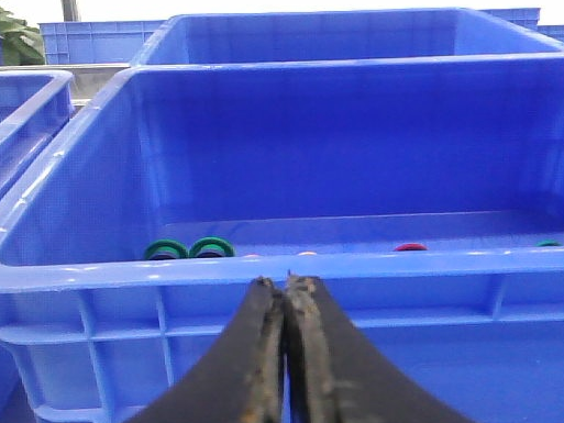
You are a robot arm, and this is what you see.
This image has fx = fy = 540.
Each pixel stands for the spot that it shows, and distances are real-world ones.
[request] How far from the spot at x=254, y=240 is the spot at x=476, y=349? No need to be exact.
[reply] 12 in
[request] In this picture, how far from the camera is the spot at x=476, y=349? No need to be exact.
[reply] 9 in
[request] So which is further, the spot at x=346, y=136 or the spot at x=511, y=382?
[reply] The spot at x=346, y=136
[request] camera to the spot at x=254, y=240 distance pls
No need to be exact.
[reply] 21 in
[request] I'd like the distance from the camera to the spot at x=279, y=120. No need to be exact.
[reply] 20 in
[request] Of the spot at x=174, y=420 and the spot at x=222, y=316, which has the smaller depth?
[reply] The spot at x=174, y=420
